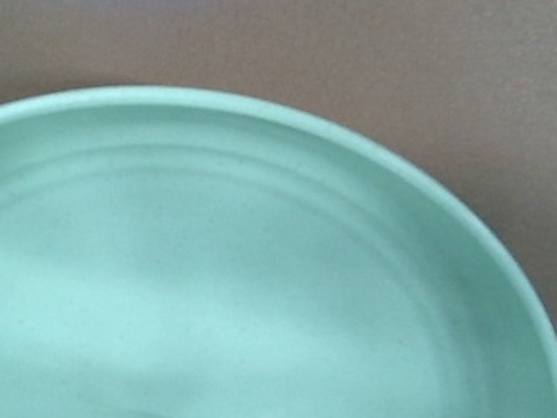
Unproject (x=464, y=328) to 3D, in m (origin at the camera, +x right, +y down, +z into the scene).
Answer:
(0.043, 0.028, 0.155)

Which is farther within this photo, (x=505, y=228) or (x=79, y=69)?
(x=505, y=228)

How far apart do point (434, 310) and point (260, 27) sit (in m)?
0.077

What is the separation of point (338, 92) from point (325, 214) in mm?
28

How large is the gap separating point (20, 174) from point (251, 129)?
5.1cm

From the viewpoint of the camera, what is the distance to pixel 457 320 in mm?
154

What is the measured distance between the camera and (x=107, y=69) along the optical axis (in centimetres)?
14.4

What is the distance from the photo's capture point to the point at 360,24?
14.8 centimetres

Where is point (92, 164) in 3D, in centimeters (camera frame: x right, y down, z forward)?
(-4.1, -1.0, 14.0)

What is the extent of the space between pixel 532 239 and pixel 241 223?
7.3cm

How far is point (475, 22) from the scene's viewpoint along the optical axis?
15.0 cm

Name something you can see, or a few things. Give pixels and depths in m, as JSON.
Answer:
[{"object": "pale green plate", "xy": [148, 280], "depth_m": 0.153}]

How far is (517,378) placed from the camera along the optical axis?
0.501 ft

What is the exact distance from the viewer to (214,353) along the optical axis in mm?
160

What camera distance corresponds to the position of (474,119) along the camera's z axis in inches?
6.14

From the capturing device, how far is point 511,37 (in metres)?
0.152

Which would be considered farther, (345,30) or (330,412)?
(330,412)
